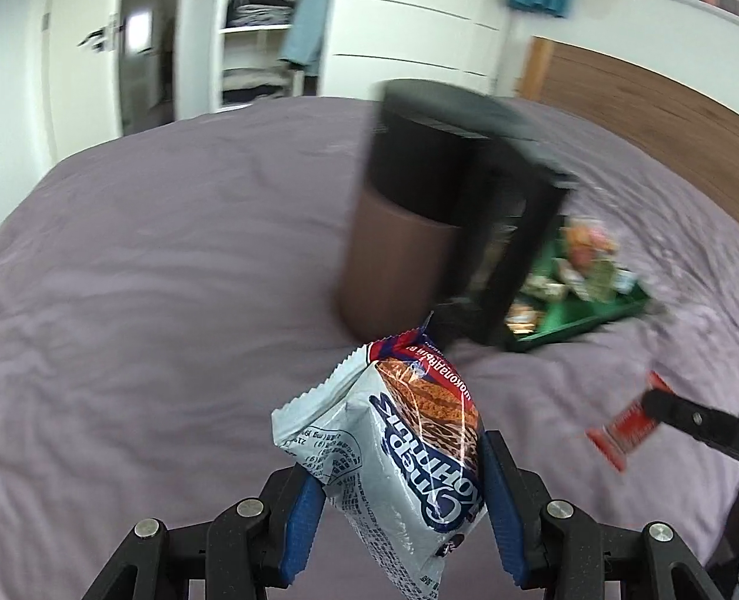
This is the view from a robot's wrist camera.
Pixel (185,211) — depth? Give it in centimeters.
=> 47.8 cm
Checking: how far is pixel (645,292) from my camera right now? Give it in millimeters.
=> 436 mm
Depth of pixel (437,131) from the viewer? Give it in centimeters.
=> 20.3 cm
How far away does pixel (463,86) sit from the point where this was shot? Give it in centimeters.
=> 161.2 cm
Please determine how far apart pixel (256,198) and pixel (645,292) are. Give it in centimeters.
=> 61.2 cm
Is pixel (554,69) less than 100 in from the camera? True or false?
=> True
